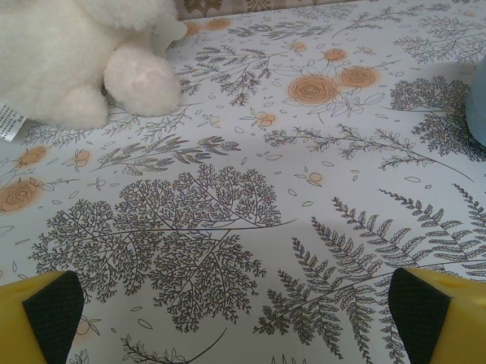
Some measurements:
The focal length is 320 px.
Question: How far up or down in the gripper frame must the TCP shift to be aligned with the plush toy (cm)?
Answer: 6.0 cm up

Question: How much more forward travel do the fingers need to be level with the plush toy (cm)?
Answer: 16.2 cm

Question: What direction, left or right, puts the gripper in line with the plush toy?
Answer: left

